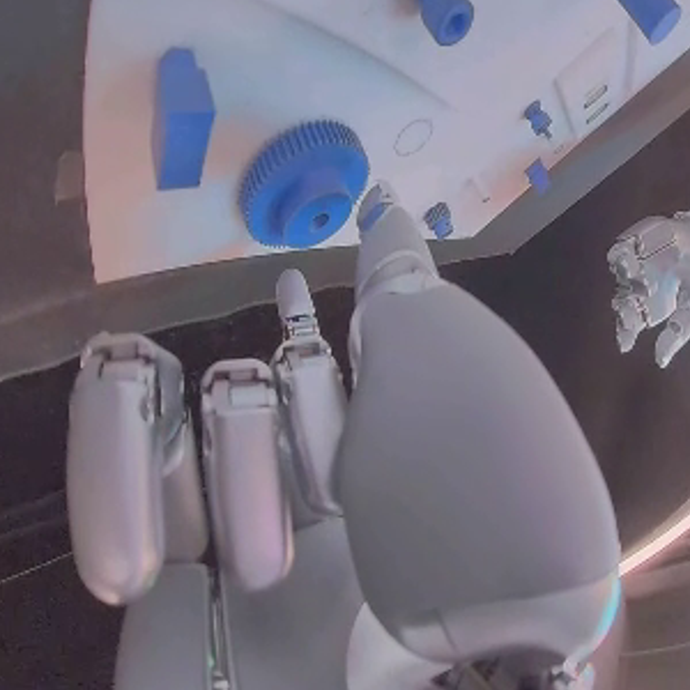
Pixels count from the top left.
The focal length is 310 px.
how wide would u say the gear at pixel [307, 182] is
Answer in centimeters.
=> 5.5
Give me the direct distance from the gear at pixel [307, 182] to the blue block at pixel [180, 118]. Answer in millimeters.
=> 61
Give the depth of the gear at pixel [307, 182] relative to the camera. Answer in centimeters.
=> 11.3
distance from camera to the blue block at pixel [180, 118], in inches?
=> 2.1
